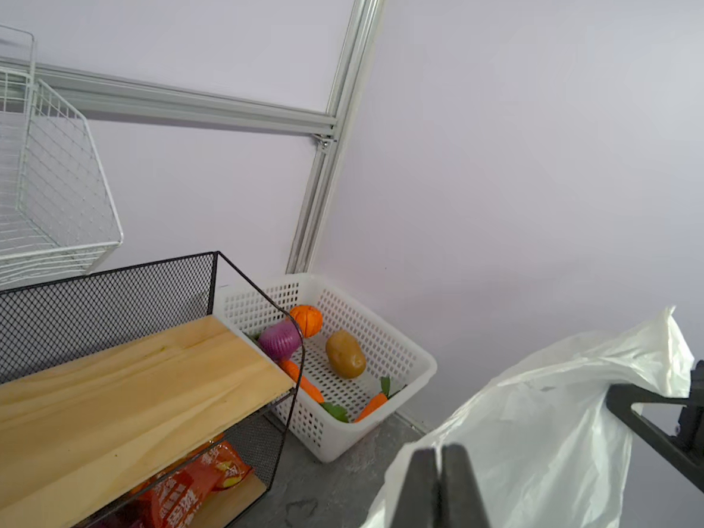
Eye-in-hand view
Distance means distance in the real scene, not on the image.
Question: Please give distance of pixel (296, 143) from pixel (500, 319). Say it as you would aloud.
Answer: forty-seven centimetres

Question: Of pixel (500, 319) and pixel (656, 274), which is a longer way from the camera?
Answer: pixel (500, 319)

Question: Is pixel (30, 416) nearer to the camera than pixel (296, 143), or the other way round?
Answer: pixel (30, 416)

